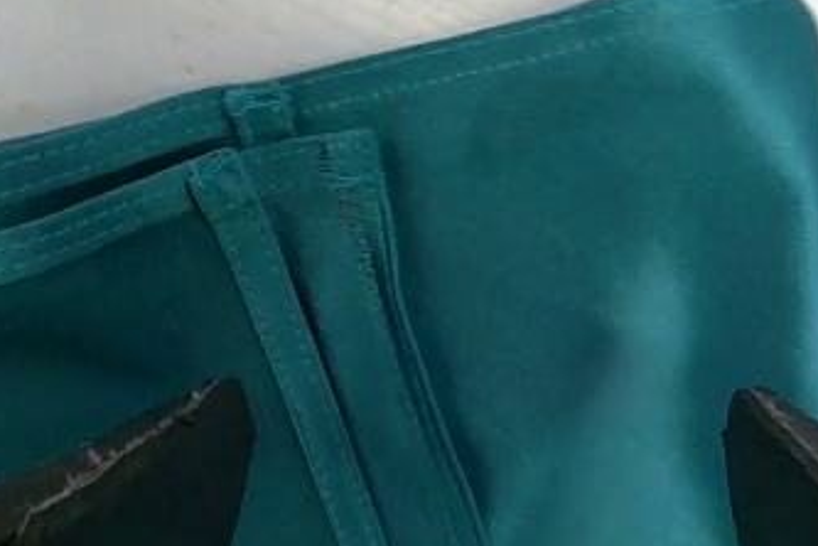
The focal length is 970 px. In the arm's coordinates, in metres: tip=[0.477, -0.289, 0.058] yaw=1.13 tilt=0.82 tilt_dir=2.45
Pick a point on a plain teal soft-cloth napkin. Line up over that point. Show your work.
Plain teal soft-cloth napkin: at (490, 266)
Where the gripper would land: (445, 371)
Offset right in the picture ≈ 0.008 m
Offset up in the picture ≈ 0.019 m
Picture right, in the arm's axes = (cos(yaw), sin(yaw)) = (cos(1.13), sin(1.13)) = (0.427, 0.904)
Picture up, in the arm's axes = (-sin(yaw), cos(yaw)) = (-0.904, 0.427)
Move = offset right × picture right + offset up × picture up = 0.008 × (0.427, 0.904) + 0.019 × (-0.904, 0.427) = (-0.014, 0.015) m
Goal = tip + move = (0.477, -0.289) + (-0.014, 0.015) = (0.463, -0.274) m
Length of the move = √((-0.014)² + 0.015²) = 0.021 m
Lined up to begin with (within 0.02 m)? 0.021 ≥ 0.02, so no
